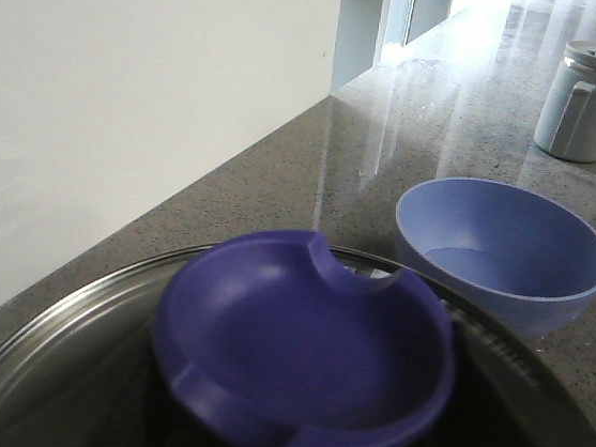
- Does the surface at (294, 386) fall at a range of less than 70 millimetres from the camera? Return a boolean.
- false
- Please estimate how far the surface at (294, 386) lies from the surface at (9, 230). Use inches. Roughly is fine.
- roughly 12 inches
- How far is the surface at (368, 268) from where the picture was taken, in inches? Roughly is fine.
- roughly 8 inches
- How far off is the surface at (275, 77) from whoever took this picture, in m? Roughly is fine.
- roughly 0.59 metres
